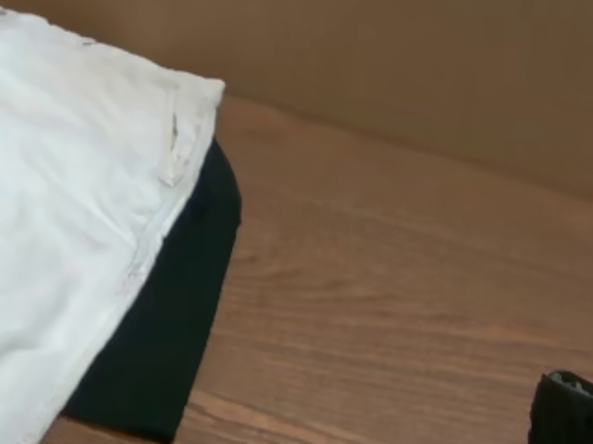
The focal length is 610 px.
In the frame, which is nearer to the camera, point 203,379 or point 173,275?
point 203,379

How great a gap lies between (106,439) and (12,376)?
5.2 cm

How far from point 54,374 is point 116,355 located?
1.27 inches

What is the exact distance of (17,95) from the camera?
1.256ft

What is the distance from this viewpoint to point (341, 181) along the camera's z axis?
520 millimetres

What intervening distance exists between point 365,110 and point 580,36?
0.202 m

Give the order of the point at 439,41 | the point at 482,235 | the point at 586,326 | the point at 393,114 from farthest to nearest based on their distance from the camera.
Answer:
1. the point at 393,114
2. the point at 439,41
3. the point at 482,235
4. the point at 586,326

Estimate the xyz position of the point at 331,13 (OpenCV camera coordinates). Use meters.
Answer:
(0.032, -0.194, 0.554)

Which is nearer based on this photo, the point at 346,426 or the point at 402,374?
the point at 346,426

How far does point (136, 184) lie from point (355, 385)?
18.2 centimetres

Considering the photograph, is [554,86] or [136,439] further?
[554,86]

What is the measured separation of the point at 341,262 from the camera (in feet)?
1.386

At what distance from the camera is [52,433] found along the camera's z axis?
262 millimetres

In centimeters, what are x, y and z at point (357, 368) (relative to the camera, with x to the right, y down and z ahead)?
(3.3, 8.1, 34.5)

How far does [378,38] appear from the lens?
562 millimetres

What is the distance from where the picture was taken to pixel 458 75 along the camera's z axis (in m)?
0.577

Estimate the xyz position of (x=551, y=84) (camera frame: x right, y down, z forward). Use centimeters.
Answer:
(23.7, -12.9, 57.3)

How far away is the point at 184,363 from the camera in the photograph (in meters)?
0.311

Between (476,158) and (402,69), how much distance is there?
12.4 centimetres

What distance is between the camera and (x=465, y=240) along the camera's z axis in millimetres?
490

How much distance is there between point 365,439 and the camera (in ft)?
1.010

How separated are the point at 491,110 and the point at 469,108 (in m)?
0.021

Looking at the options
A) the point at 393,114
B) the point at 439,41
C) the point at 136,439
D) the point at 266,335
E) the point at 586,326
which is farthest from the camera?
the point at 393,114
